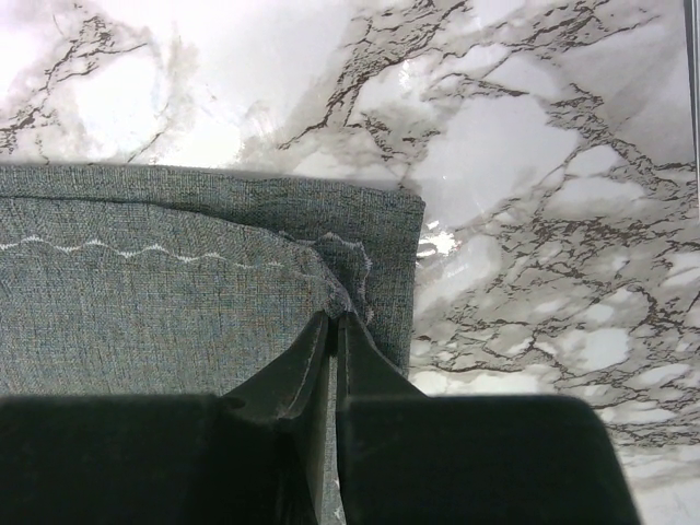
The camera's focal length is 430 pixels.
Question: camera to pixel column 337, row 48 longer than camera to the napkin at column 165, row 306? Yes or no?
Answer: No.

Question: Pixel column 566, row 336 is how far from the camera? [cm] Reply in plain English.
Answer: About 17.8 centimetres.

Question: How much is the distance from the napkin at column 165, row 306 to pixel column 510, row 269? [cm] Reply in plain English.
Answer: Estimated: 13.5 centimetres.

Question: Which object has the greater depth, pixel column 434, row 300 or pixel column 441, row 450? Reply in plain English.
Answer: Pixel column 434, row 300.

